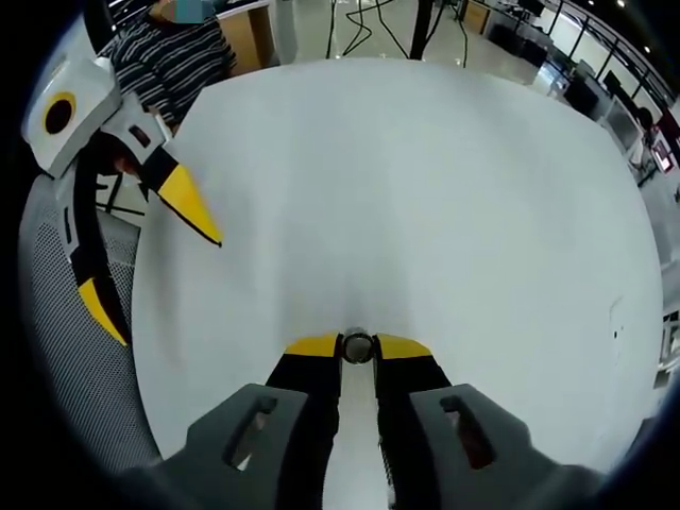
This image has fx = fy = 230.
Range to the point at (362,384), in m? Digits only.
0.132

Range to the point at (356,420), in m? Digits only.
0.121

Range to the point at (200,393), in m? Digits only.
0.120

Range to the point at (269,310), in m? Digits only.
0.151

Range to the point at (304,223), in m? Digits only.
0.177

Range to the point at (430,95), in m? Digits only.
0.249

